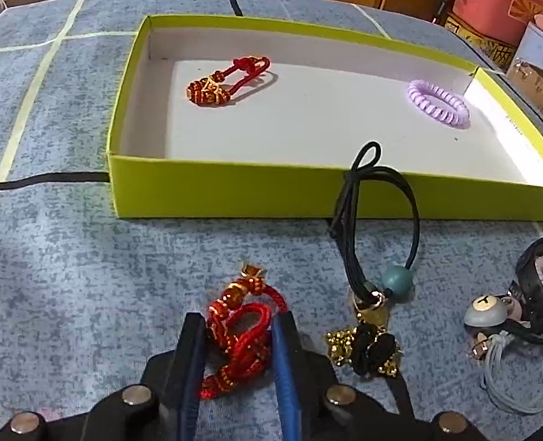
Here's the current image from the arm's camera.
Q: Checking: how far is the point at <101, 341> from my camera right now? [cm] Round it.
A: 11 cm
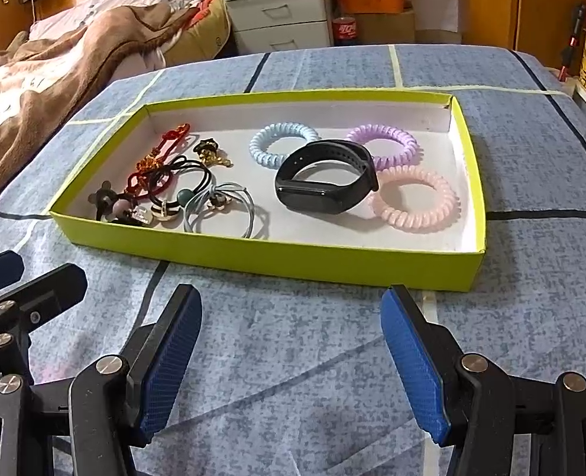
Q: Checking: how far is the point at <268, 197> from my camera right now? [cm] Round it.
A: 24 cm
